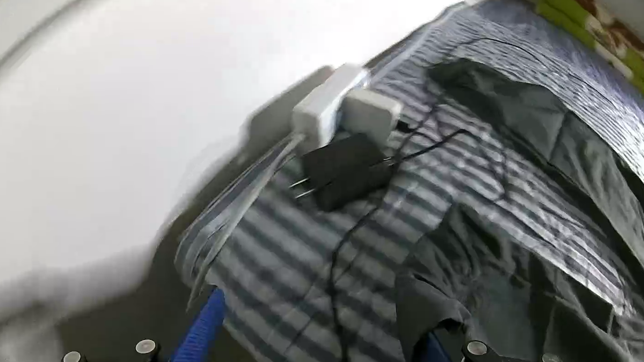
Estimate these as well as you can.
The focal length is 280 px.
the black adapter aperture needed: 0.071 m
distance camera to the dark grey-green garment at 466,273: 0.200 m
